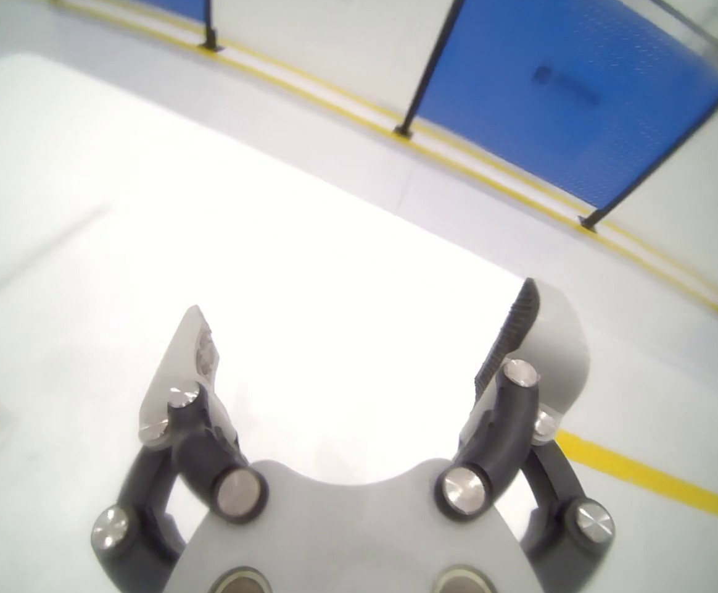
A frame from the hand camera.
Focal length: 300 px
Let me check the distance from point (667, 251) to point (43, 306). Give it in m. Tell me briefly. 3.10 m or so.
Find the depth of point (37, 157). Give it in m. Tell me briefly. About 0.34 m from the camera.
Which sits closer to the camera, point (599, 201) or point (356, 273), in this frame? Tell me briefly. Point (356, 273) sits closer.
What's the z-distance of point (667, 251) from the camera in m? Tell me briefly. Point (667, 251) sits about 2.01 m away.
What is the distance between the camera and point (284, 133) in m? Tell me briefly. 1.60 m, roughly.
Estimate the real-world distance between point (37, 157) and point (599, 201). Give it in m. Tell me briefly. roughly 2.62 m
